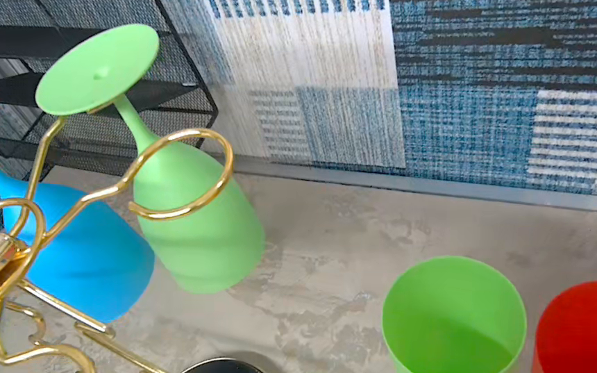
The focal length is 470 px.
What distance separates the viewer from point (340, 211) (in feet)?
1.883

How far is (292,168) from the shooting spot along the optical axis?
2.187 ft

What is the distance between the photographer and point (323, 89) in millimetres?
573

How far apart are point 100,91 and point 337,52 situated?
12.72 inches

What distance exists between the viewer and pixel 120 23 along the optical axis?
63.4 cm

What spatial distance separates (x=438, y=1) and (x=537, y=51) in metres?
0.102

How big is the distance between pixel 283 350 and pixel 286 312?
41mm

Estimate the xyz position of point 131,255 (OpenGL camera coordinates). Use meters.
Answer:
(-0.130, -0.053, -0.366)

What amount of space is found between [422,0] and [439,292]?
10.62 inches

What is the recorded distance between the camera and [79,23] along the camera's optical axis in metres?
0.661

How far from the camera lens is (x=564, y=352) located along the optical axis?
0.282 m

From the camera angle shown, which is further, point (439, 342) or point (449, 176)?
point (449, 176)

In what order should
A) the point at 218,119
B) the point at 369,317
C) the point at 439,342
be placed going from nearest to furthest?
the point at 439,342 → the point at 369,317 → the point at 218,119

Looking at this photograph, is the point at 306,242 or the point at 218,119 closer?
the point at 306,242

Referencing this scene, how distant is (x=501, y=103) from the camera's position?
19.45 inches

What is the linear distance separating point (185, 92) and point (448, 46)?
316 mm

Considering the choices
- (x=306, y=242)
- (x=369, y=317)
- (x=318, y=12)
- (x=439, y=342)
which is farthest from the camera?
(x=306, y=242)

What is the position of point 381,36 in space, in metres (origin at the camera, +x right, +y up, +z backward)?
(0.086, 0.141, -0.498)

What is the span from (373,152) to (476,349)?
318 millimetres

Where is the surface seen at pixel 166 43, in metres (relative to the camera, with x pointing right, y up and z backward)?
(-0.152, 0.151, -0.566)

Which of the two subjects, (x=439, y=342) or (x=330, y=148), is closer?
(x=439, y=342)

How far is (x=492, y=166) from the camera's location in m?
0.549

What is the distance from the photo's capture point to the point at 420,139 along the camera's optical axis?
0.567 m
